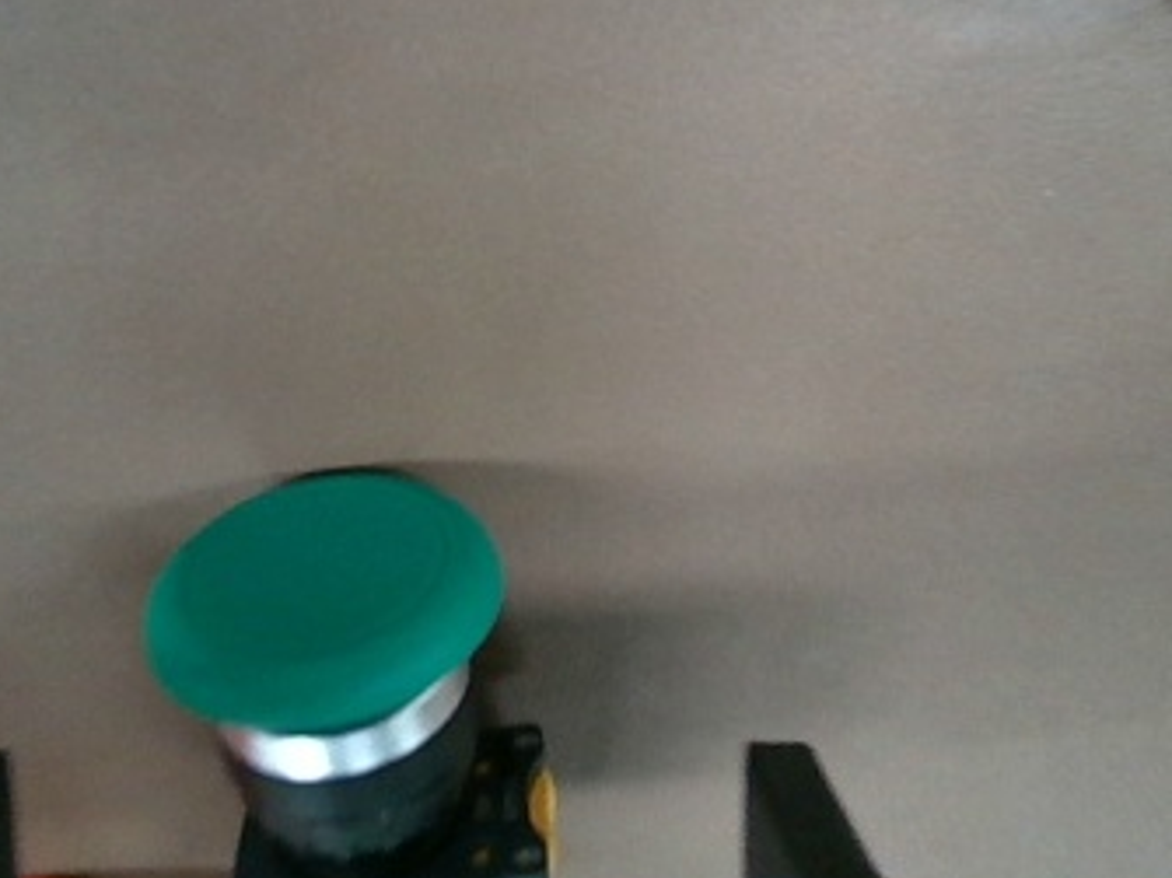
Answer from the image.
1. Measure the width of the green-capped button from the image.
Maybe 4 centimeters.
